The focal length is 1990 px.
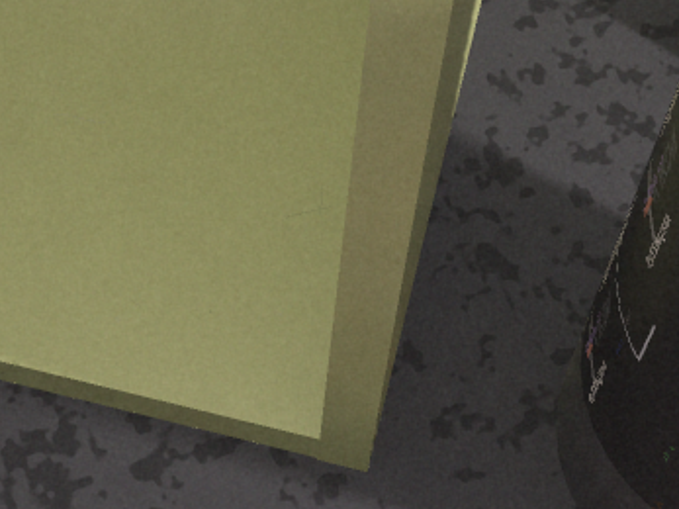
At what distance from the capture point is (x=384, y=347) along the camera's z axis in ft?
1.416

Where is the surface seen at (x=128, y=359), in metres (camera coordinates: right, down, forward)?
(-0.053, 0.026, 0.497)

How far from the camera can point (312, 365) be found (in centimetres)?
49.9

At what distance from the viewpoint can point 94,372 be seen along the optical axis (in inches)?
19.47

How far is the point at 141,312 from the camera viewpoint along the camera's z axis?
0.503 m

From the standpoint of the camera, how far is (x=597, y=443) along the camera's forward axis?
467 millimetres

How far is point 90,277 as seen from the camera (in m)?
0.506

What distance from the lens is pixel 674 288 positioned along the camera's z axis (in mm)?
389

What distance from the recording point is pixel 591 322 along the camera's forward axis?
1.514 ft

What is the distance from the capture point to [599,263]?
53.0cm
